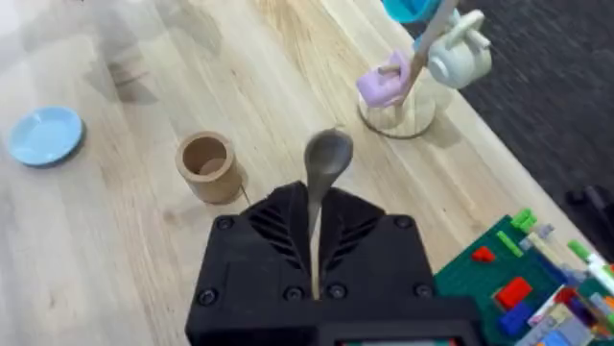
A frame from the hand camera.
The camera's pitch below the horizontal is 65 degrees.
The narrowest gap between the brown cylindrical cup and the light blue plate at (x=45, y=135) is 14.3 cm.
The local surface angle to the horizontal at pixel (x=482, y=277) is 5 degrees.
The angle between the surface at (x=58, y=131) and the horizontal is 2 degrees.
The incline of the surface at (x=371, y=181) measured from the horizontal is 0 degrees.
